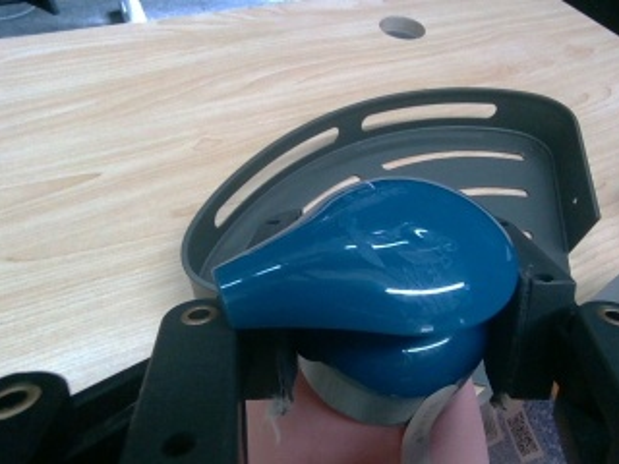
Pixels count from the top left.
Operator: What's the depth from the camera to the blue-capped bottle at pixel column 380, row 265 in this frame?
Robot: Approximately 7.3 centimeters
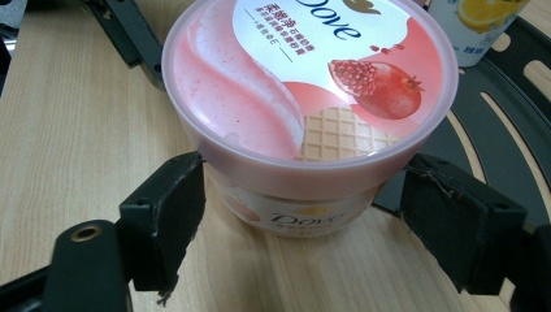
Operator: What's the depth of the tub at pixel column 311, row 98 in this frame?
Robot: Approximately 7.4 centimeters
